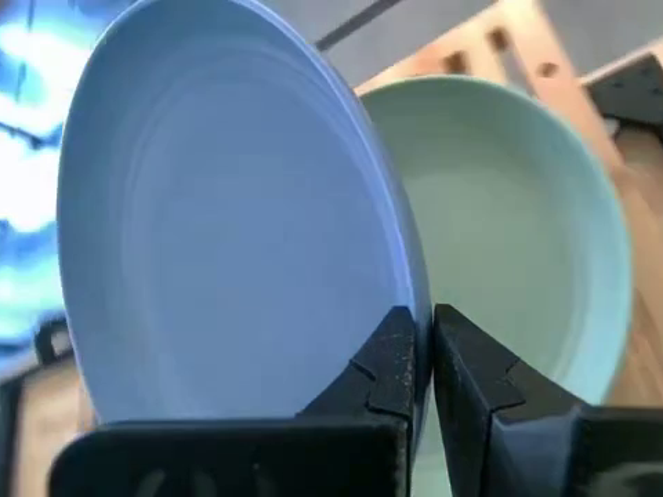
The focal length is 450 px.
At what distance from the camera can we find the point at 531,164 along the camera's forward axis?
195mm

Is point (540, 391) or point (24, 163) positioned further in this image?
point (24, 163)

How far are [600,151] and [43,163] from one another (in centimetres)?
361.4

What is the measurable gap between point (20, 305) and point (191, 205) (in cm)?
316.6

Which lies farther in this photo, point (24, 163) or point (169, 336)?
point (24, 163)

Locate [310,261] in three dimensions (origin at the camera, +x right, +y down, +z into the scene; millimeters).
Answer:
(-6, 4, 140)

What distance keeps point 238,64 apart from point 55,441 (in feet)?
2.349

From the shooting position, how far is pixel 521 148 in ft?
0.644

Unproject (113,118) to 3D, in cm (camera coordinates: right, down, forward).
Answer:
(-8.4, -5.1, 18.3)

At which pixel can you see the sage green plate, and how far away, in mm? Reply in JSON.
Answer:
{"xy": [524, 235], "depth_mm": 198}

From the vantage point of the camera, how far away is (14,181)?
3.330 m

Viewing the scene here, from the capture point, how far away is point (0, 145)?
3560mm

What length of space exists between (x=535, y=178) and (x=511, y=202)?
15 millimetres

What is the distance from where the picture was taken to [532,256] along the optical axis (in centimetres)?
19.4

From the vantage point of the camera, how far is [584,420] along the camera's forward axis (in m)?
0.038

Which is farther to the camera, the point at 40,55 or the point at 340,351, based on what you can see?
the point at 40,55

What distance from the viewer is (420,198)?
231mm

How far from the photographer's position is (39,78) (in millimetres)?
3541
